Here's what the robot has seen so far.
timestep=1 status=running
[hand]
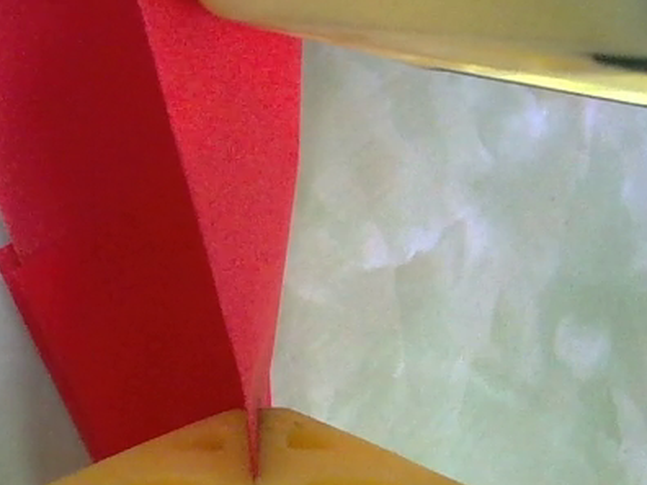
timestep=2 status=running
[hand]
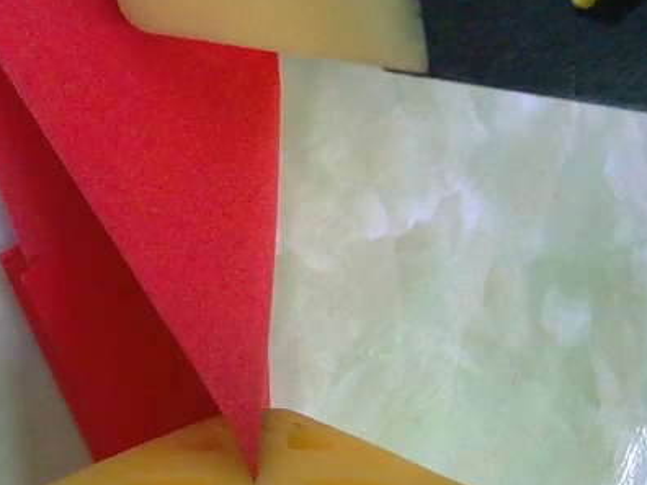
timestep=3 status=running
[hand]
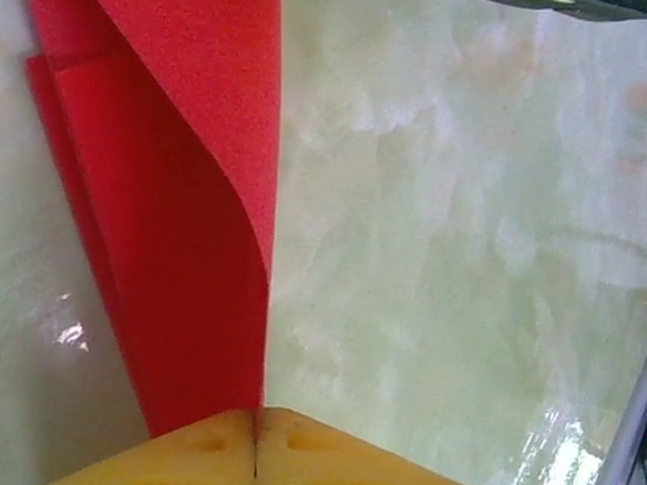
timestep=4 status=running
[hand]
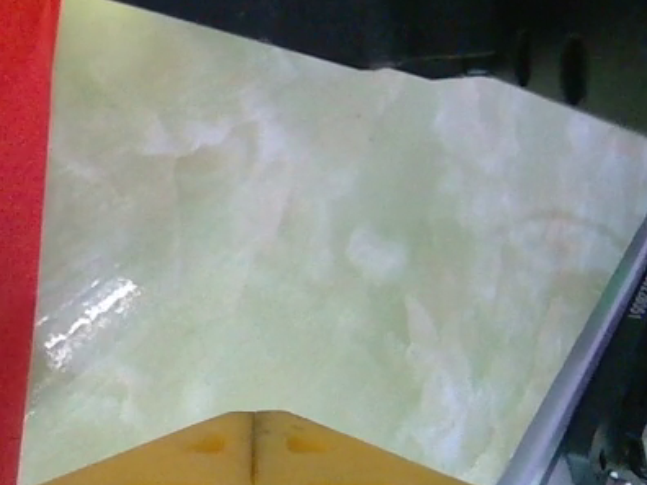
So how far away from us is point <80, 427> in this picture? 0.113 m.
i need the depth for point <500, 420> 0.237 m.
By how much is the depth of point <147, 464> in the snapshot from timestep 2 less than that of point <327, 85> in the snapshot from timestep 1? 0.038 m.
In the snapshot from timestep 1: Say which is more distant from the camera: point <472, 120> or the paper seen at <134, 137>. Point <472, 120>.
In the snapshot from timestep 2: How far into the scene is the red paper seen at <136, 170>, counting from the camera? 0.079 m.
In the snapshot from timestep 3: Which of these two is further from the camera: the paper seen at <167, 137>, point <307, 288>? Point <307, 288>.
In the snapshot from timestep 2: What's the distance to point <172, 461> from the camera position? 0.074 m.
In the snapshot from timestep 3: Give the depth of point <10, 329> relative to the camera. 0.072 m.
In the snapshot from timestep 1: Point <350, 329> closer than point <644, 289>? Yes.
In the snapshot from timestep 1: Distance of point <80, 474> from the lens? 0.070 m.
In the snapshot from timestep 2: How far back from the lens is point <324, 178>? 0.110 m.
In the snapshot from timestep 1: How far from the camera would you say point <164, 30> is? 0.074 m.
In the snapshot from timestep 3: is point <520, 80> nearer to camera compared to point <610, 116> Yes.
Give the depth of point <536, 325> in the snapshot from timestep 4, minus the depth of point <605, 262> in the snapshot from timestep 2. 0.067 m.
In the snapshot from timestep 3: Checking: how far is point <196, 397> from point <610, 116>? 0.200 m.
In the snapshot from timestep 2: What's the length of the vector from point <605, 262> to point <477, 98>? 0.072 m.
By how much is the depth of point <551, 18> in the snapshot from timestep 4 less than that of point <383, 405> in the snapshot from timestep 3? 0.069 m.
